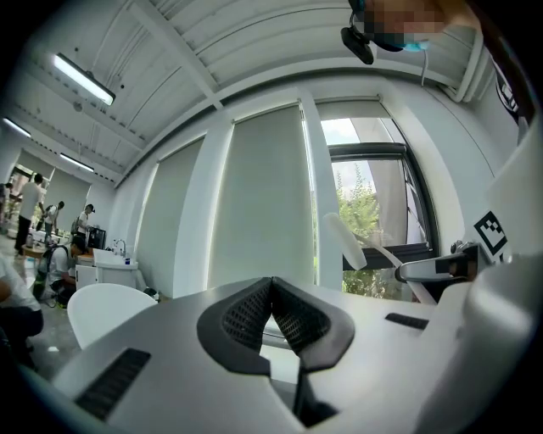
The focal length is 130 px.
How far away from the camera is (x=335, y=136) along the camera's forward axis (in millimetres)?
1135

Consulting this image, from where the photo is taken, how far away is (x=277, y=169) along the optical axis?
101.2cm

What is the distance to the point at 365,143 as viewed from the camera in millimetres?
1024

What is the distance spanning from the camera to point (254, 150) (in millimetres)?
1160

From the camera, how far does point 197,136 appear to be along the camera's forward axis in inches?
60.96

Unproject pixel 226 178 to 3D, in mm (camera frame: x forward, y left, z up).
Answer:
(1182, 442, 363)

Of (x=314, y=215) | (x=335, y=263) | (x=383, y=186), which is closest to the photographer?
(x=335, y=263)

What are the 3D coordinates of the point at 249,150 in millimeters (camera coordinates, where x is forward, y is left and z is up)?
(1188, 224, 653)

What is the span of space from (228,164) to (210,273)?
41.05 inches

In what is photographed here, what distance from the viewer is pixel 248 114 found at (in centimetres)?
132.7

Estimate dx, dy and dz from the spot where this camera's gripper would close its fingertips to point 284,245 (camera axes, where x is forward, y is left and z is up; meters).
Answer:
(0.725, -0.079, -0.145)

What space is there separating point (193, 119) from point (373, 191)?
255.8cm

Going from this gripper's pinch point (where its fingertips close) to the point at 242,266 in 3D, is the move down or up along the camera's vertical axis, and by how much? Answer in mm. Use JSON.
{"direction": "down", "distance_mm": 321}

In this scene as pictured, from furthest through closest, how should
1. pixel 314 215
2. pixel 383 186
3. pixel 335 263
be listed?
pixel 383 186 → pixel 314 215 → pixel 335 263

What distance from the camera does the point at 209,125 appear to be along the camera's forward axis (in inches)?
53.95

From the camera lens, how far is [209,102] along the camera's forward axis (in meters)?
1.23

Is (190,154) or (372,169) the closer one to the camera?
(372,169)

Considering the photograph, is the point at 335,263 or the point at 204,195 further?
the point at 204,195

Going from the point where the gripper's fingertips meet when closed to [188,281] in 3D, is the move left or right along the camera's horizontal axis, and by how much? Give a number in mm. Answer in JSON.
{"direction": "left", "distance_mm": 631}

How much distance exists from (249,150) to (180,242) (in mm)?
1070

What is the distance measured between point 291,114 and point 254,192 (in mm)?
959

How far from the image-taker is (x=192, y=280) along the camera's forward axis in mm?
824

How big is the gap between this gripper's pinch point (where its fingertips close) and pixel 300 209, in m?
0.78

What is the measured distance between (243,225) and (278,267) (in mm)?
406

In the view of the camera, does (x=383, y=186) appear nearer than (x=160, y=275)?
Yes

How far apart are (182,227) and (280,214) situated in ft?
2.75

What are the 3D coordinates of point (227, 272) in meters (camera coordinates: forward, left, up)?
(0.913, 0.337, -0.440)
